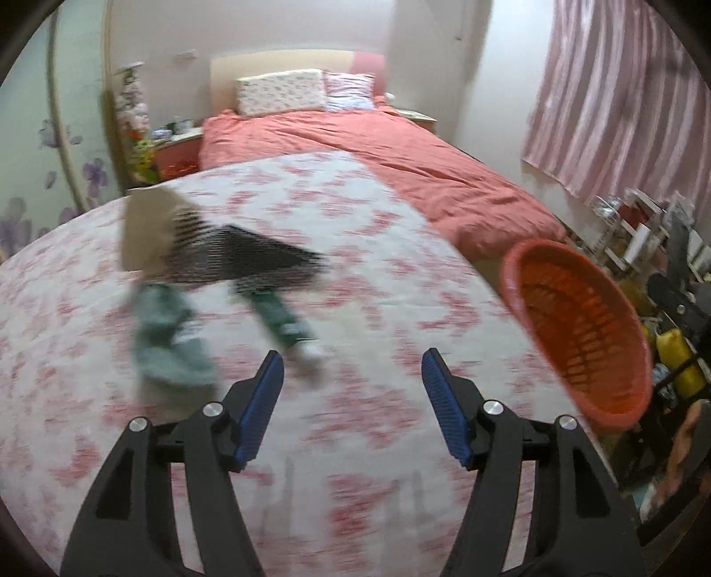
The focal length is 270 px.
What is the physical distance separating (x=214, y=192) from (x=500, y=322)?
351mm

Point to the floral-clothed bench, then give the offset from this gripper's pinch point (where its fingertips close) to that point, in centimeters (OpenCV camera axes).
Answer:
(355, 275), offset (0.1, -4.6, 9.0)

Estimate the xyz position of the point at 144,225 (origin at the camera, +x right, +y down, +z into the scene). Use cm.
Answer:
(-17.7, -5.4, 17.6)

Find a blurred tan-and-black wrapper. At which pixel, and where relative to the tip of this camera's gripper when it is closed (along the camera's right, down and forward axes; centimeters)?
(209, 240), offset (-13.5, -8.1, 9.5)

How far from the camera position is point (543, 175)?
6.224 ft

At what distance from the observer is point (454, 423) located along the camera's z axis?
0.248ft

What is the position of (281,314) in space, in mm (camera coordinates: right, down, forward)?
(-49, 16, 178)

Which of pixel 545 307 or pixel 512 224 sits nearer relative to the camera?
pixel 545 307

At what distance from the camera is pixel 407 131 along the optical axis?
1.49 meters

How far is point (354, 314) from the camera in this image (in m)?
0.19

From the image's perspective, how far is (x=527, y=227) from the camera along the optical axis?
0.84 meters

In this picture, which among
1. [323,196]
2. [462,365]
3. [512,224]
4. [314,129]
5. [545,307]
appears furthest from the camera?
[314,129]

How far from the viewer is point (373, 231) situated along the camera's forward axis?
266mm

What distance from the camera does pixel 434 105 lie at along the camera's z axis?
2310 millimetres

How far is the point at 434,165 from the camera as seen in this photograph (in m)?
1.11

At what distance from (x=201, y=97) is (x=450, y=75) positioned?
2.40 meters

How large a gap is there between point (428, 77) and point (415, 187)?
216.6 cm

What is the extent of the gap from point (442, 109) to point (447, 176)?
80.87 inches
